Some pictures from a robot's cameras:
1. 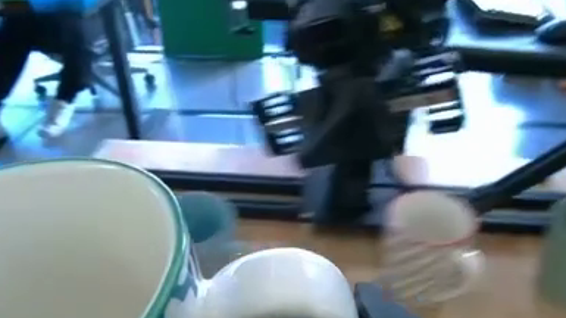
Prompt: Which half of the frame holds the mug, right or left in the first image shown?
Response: right

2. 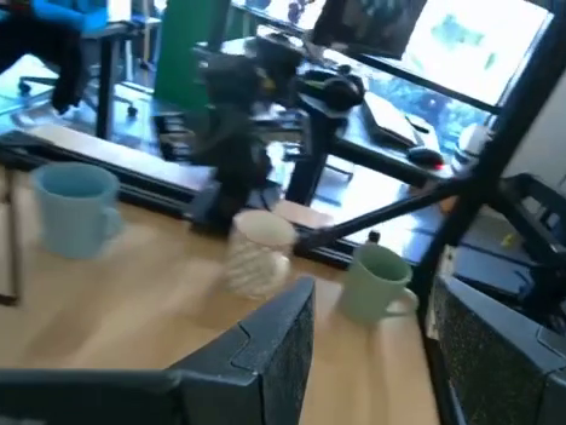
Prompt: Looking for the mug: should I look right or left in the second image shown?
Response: left

